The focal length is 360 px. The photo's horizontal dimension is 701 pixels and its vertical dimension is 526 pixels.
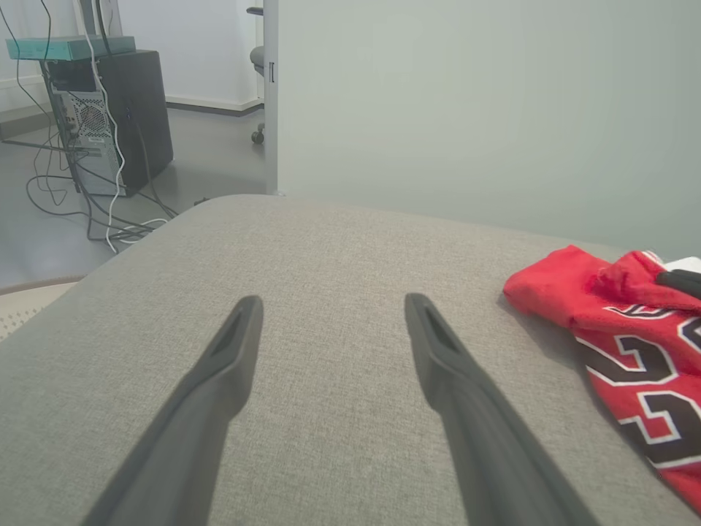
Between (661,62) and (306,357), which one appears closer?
(306,357)

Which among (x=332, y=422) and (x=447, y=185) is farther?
(x=447, y=185)

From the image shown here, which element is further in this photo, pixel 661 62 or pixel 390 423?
pixel 661 62

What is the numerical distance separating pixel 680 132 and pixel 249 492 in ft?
2.66

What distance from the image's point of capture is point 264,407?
0.684ft

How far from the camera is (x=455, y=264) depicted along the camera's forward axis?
0.36 m

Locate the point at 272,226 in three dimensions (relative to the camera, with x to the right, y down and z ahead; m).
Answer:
(-0.090, -0.041, 0.409)

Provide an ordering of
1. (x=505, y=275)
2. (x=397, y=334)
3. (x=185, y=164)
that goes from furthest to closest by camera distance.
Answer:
(x=185, y=164), (x=505, y=275), (x=397, y=334)

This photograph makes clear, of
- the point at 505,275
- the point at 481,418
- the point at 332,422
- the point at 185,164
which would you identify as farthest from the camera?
the point at 185,164

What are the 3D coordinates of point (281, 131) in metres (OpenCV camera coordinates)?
(-0.142, -0.265, 0.722)

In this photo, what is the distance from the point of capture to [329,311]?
27.8 centimetres

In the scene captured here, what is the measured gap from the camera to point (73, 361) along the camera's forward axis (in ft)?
0.75

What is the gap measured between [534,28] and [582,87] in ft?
0.42

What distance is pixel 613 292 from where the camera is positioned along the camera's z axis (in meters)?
0.25

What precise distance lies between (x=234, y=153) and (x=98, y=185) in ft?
2.72

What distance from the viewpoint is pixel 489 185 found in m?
0.71

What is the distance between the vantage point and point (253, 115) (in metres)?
2.65

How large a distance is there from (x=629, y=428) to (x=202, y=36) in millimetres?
3067

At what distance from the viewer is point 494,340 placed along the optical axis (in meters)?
0.27

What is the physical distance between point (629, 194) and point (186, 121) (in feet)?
8.17

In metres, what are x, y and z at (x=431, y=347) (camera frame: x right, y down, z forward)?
(0.018, 0.019, 0.082)

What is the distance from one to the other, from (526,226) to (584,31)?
0.35m

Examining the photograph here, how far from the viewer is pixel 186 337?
0.817ft
